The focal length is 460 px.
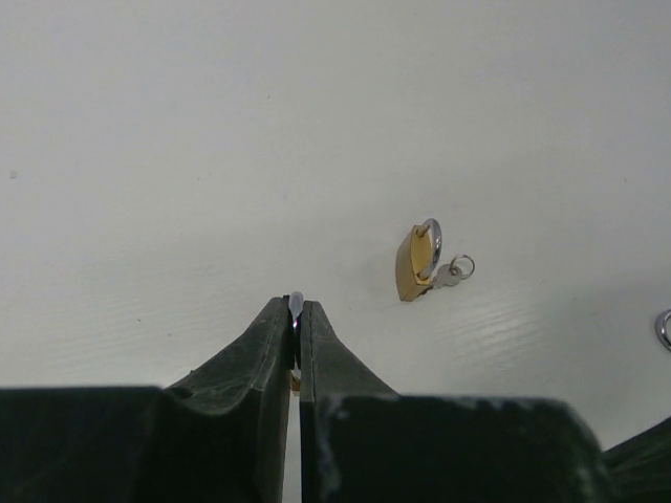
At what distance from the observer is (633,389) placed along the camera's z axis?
280 millimetres

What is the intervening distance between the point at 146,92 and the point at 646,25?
0.44m

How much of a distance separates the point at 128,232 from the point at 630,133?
1.242 feet

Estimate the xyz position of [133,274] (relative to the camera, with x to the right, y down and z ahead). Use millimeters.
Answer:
(-116, 13, 256)

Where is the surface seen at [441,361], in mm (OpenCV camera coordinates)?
(61, 64, 267)

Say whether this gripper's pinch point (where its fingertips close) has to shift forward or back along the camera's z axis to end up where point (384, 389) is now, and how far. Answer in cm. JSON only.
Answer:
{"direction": "back", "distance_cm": 5.8}

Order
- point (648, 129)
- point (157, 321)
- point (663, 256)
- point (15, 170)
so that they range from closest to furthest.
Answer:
point (157, 321), point (15, 170), point (663, 256), point (648, 129)

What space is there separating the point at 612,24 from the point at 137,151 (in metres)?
0.42

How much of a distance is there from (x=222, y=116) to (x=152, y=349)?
16.2cm

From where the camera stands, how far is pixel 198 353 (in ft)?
0.80

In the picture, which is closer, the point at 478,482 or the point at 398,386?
the point at 478,482

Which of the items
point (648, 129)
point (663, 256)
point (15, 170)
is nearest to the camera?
point (15, 170)

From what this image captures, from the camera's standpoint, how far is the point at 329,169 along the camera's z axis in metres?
0.31

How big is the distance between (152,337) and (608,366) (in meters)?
0.27

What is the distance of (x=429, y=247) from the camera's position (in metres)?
0.26

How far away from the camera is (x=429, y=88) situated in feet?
1.15

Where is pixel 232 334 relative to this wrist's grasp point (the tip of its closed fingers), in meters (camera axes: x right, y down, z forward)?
(-0.046, 0.029, 0.103)

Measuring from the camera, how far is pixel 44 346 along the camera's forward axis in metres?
0.23

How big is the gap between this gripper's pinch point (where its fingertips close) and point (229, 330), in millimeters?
117

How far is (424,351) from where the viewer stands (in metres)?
0.27

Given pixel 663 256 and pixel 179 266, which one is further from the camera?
pixel 663 256

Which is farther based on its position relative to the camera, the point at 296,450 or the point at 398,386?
the point at 398,386

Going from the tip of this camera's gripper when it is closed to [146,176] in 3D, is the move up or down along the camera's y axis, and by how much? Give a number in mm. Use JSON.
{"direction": "up", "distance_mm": 65}

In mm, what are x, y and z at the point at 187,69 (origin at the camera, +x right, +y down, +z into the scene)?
(-106, -130, 320)

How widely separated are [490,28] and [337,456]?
43.2 centimetres

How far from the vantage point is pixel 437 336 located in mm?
272

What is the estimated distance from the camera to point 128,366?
0.24 m
